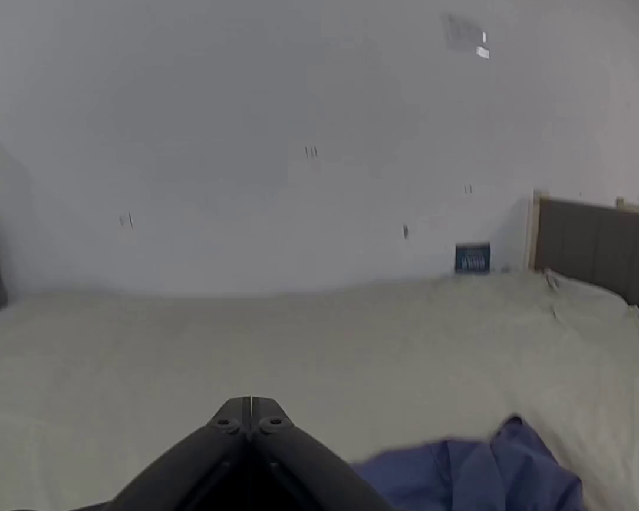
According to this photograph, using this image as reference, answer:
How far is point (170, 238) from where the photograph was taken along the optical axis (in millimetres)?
1020

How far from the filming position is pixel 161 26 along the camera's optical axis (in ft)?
2.843

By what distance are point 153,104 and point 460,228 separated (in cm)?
119.1

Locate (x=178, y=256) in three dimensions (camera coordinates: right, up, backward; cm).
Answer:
(-46.5, -0.2, -103.6)

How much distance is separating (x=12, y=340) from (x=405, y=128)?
1380 millimetres

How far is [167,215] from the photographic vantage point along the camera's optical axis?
39.52 inches

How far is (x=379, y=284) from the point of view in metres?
1.152

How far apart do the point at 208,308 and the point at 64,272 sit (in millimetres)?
598

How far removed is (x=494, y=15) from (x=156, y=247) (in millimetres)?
1695

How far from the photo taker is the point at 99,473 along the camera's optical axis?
30.3cm

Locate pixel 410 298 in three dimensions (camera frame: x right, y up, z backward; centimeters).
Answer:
(28.7, -13.2, -102.5)

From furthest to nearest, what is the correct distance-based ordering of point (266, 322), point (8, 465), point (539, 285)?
1. point (539, 285)
2. point (266, 322)
3. point (8, 465)

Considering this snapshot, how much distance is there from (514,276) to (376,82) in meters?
0.866

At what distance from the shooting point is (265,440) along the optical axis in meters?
0.082

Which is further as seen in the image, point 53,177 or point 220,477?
point 53,177

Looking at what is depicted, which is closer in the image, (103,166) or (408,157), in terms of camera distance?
(103,166)

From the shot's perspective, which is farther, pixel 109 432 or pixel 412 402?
pixel 412 402

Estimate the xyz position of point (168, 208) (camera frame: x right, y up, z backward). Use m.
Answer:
(-0.486, 0.156, -1.000)

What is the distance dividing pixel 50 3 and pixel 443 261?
183.1 cm

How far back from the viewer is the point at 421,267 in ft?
4.060

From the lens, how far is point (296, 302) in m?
0.991

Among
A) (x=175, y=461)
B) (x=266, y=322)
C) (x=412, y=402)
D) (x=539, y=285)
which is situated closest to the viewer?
(x=175, y=461)

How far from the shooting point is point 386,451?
409mm
